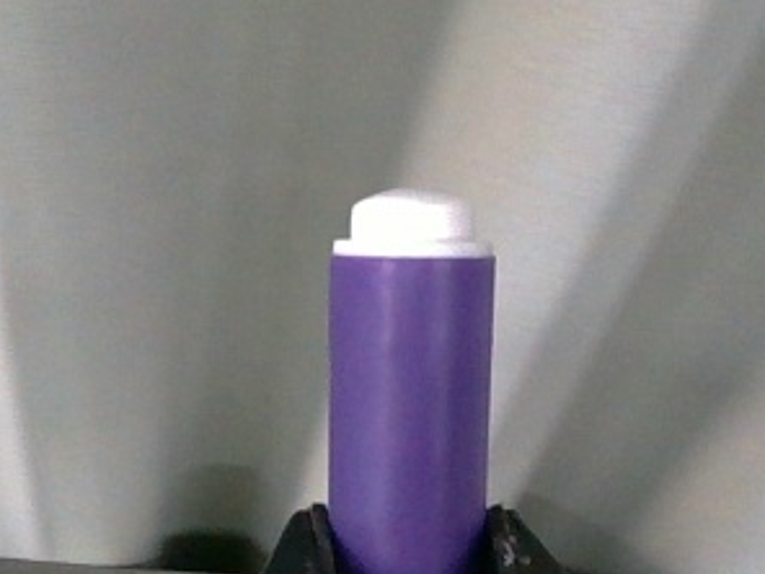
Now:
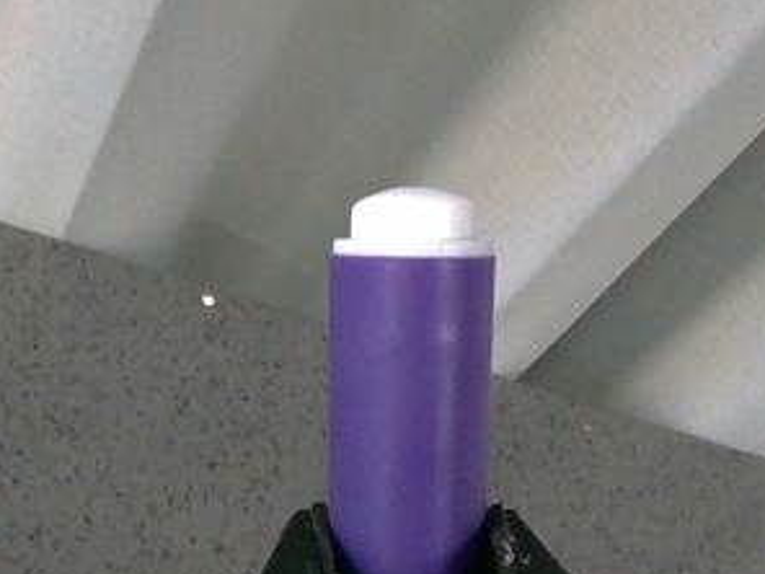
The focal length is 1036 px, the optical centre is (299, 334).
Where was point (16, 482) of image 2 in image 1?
out of view
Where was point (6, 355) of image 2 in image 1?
out of view
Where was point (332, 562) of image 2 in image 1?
on the gripper
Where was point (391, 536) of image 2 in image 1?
moved
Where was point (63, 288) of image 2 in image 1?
out of view
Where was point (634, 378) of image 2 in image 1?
out of view
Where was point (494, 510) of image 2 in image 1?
on the gripper
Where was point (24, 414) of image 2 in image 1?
out of view
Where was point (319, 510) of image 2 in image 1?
on the gripper
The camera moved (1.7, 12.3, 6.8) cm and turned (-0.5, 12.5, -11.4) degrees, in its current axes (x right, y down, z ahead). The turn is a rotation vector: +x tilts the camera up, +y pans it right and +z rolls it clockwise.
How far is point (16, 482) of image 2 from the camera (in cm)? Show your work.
Same point in image 1: out of view, so can't triangulate
Depth by eye ≈ 27.8 cm
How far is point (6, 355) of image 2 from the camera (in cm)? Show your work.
Same point in image 1: out of view, so can't triangulate
Depth by eye ≈ 30.4 cm
